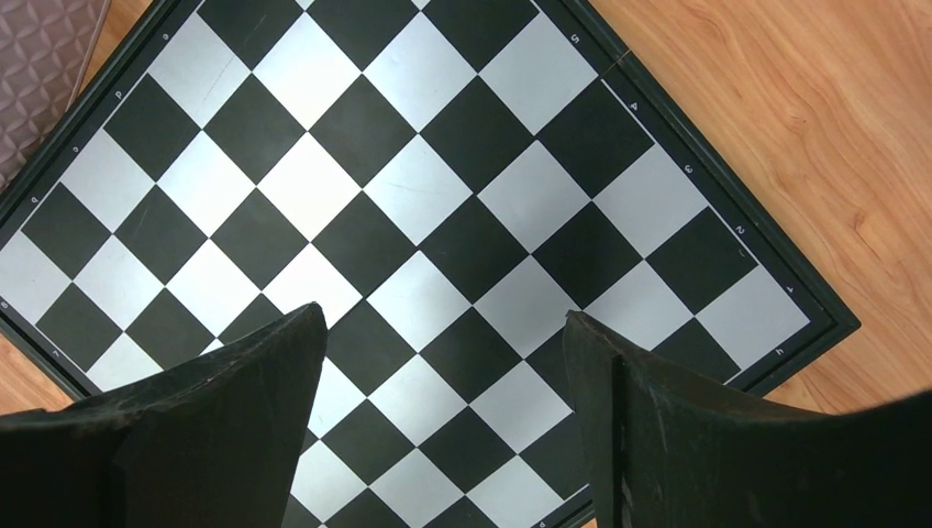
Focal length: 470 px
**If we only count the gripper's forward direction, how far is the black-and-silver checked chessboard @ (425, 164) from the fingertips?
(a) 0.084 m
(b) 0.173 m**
a

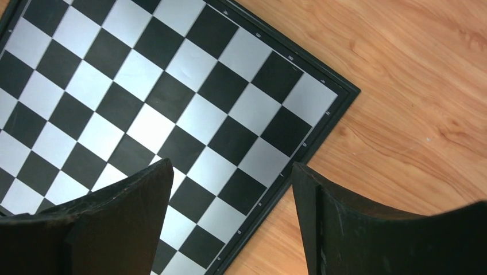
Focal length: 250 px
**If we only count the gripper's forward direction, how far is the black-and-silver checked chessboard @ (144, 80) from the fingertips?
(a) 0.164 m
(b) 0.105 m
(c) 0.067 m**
b

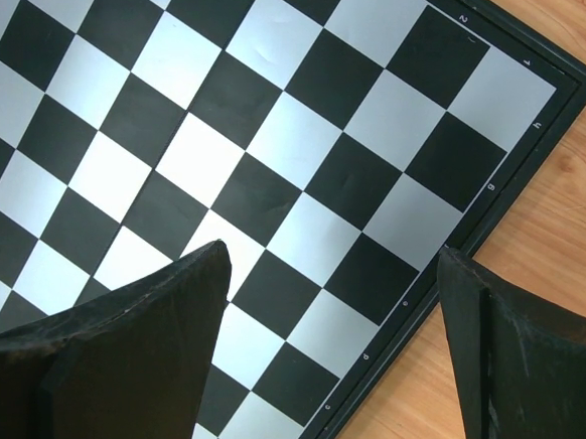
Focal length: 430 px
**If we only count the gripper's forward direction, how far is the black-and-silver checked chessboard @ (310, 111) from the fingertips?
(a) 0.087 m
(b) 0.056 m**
a

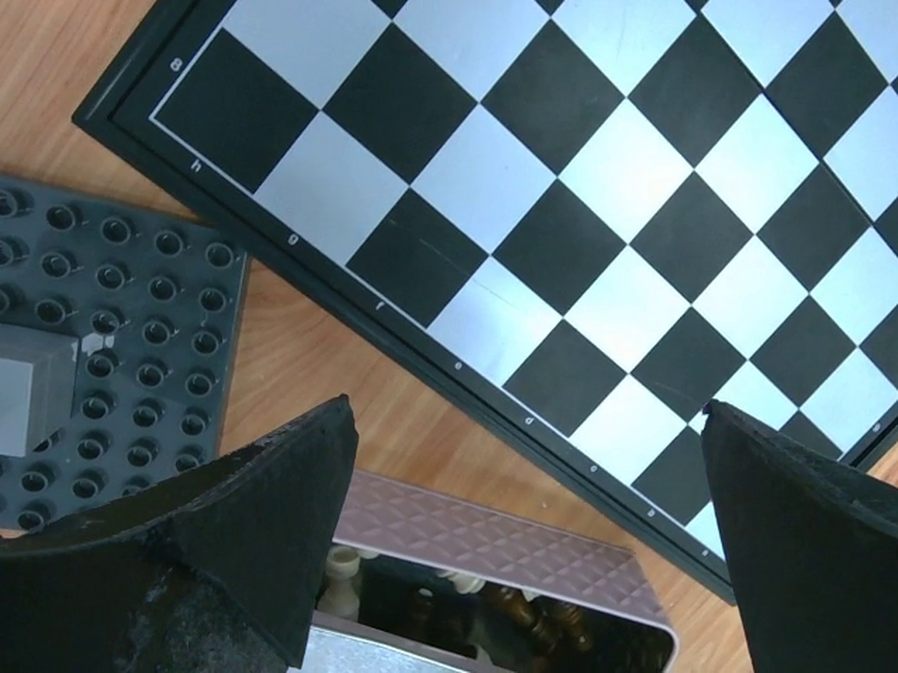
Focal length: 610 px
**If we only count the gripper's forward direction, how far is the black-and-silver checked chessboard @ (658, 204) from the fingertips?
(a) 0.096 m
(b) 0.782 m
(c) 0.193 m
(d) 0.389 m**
a

